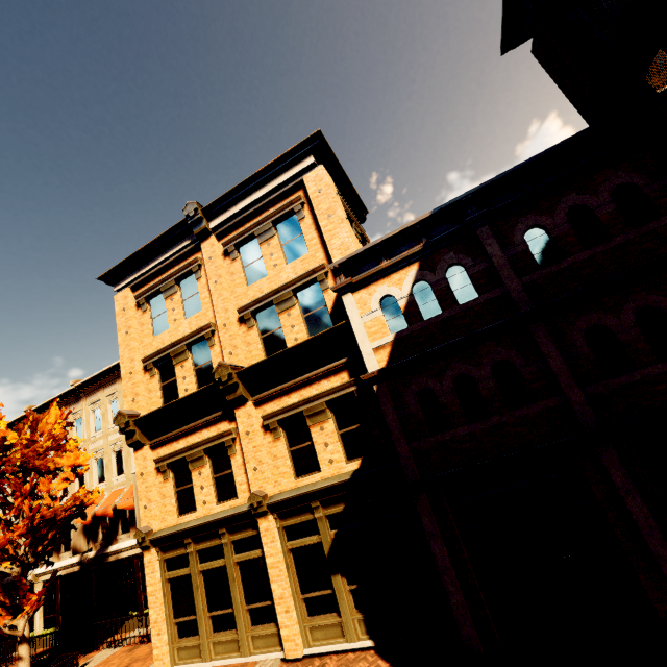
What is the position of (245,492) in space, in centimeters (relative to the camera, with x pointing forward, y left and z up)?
(1086, 287, -518)

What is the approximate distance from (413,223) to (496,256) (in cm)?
234

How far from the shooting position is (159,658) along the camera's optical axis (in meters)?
10.6

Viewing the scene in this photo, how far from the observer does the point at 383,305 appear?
9680 millimetres

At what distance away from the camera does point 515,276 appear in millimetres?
8094

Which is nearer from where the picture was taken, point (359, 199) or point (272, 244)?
point (272, 244)

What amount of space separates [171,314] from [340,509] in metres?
9.98

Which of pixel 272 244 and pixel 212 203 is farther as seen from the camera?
pixel 212 203

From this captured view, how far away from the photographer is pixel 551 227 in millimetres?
8094

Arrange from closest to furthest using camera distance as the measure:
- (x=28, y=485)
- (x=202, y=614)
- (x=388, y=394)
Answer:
(x=388, y=394) < (x=202, y=614) < (x=28, y=485)

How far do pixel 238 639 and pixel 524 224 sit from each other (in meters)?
14.1

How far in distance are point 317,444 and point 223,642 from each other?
6580 mm

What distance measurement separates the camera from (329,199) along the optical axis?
37.8 ft

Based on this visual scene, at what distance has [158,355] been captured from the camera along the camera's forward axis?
13352 mm

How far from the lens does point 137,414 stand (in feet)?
42.2

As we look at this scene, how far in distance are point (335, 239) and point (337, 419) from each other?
5.84m

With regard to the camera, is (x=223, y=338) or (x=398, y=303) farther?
(x=223, y=338)

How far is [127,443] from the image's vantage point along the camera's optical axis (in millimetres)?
12727

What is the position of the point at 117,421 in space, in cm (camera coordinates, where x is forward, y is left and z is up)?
(1266, 821, -334)

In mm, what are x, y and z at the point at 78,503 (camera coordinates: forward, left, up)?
(13289, 10154, -6790)

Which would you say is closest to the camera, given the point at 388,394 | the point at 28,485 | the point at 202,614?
the point at 388,394

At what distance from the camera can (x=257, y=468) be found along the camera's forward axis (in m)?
10.6

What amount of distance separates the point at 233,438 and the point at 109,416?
13.5 metres
